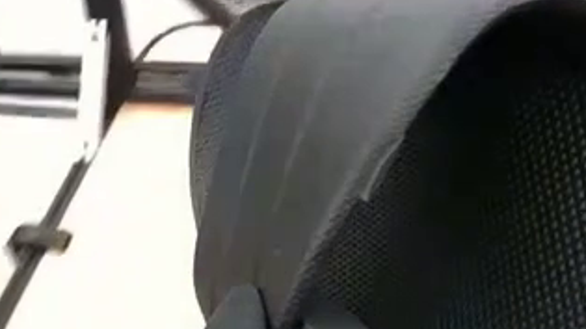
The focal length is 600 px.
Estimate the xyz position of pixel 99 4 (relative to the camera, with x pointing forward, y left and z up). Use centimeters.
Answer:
(62.9, 20.7, 17.0)

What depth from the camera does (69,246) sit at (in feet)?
1.791

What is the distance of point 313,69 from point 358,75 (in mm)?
16

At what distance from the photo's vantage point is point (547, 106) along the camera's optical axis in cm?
14.7

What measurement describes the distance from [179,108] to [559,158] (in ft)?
2.011

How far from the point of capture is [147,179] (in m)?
0.622

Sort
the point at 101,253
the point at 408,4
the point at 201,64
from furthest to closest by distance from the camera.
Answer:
the point at 201,64, the point at 101,253, the point at 408,4

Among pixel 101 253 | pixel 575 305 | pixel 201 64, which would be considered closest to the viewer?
pixel 575 305

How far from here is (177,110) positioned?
0.719 metres

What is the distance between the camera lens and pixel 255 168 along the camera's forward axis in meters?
0.126

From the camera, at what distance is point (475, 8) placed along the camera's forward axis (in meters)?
0.099

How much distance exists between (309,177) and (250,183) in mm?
24

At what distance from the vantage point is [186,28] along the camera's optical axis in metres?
0.875

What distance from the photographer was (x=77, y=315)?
0.485 m

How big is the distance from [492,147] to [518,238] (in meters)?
0.023

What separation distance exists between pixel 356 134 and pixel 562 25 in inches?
2.19

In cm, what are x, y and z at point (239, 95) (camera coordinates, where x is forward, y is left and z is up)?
(14.7, 1.4, 1.7)

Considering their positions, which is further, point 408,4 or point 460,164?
point 460,164

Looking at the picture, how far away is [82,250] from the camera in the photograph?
0.542 m

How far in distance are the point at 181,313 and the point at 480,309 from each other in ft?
1.237

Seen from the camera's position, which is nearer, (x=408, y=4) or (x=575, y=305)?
(x=408, y=4)

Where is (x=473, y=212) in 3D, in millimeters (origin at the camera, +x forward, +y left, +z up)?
(158, -44, -13)
